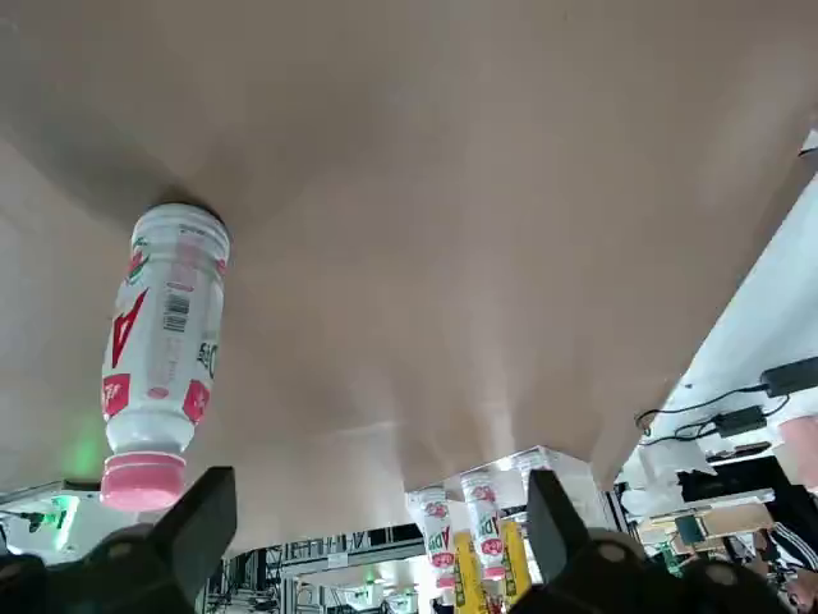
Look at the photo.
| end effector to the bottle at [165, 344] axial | 14 cm |
